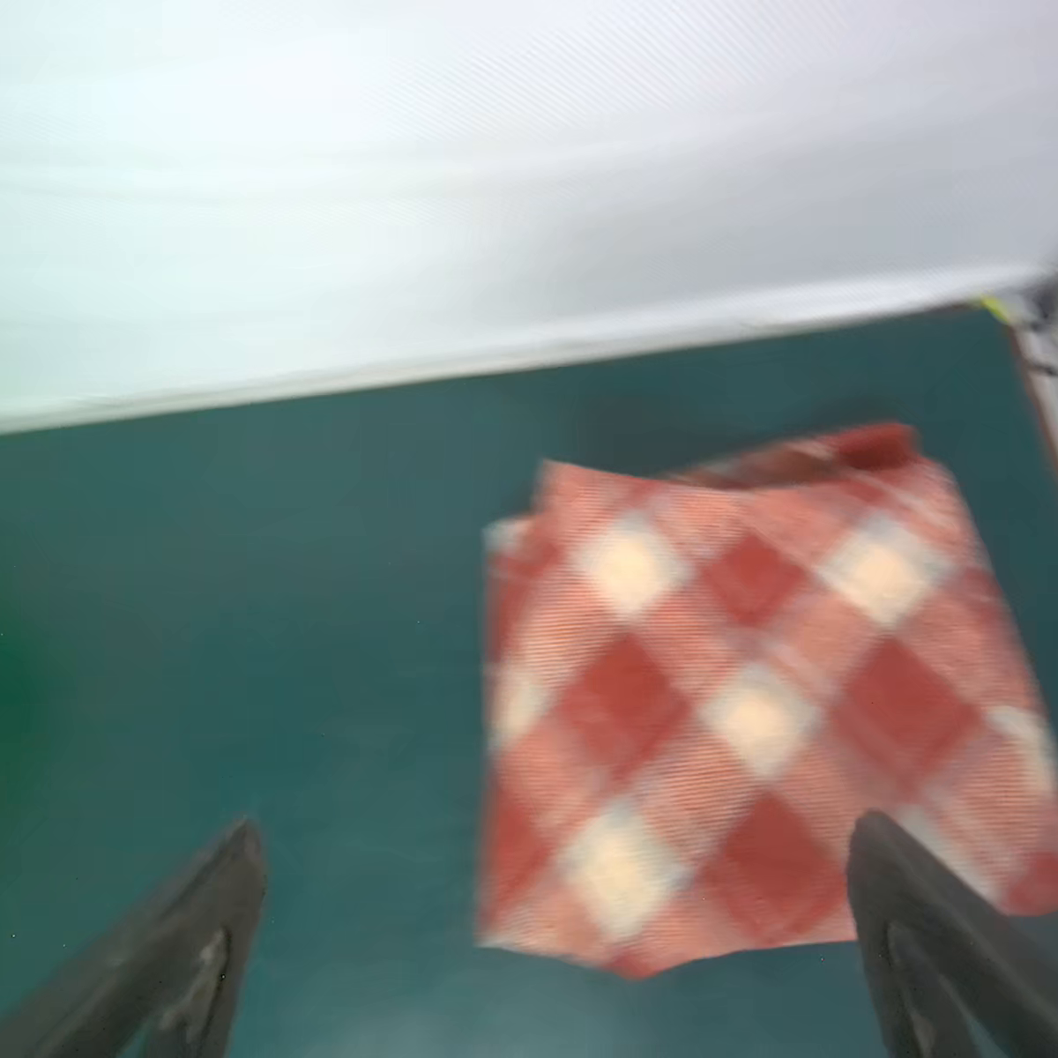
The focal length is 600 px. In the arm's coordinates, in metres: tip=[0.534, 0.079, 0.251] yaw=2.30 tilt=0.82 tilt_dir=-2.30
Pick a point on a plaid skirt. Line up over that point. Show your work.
Plaid skirt: pixel (764, 716)
Where the gripper would land: (590, 778)
Offset right in the picture ≈ 0.084 m
Offset up in the picture ≈ 0.025 m
Picture right, in the arm's axes = (cos(yaw), sin(yaw)) = (cos(2.30), sin(2.30)) = (-0.666, 0.746)
Picture up, in the arm's axes = (-sin(yaw), cos(yaw)) = (-0.746, -0.666)
Move = offset right × picture right + offset up × picture up = 0.084 × (-0.666, 0.746) + 0.025 × (-0.746, -0.666) = (-0.075, 0.046) m
Goal = tip + move = (0.534, 0.079) + (-0.075, 0.046) = (0.459, 0.125) m
Distance to move = √((-0.075)² + 0.046²) = 0.088 m
Lined up already (within 0.02 m)? 0.088 ≥ 0.02, so no
